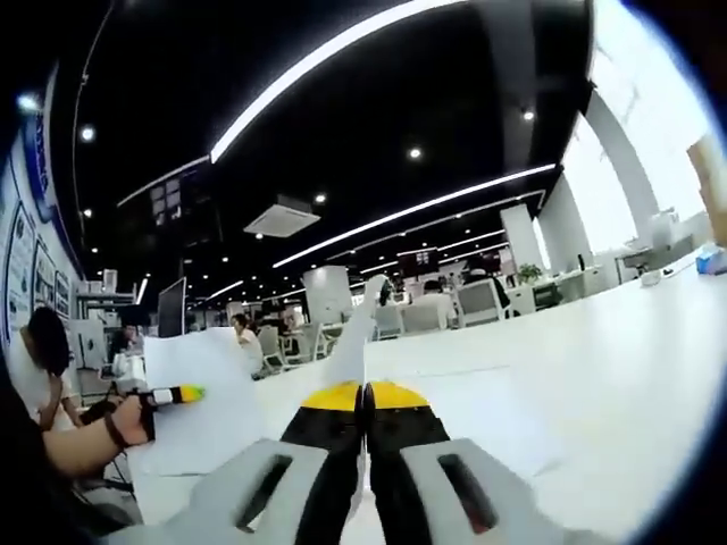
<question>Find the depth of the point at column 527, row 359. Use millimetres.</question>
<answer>394</answer>
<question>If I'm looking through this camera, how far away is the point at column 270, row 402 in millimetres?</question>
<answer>479</answer>
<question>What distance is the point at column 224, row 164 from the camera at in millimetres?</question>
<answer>2379</answer>
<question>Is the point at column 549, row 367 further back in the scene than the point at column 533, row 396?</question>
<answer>Yes</answer>
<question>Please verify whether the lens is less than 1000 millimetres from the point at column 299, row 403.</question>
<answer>Yes</answer>
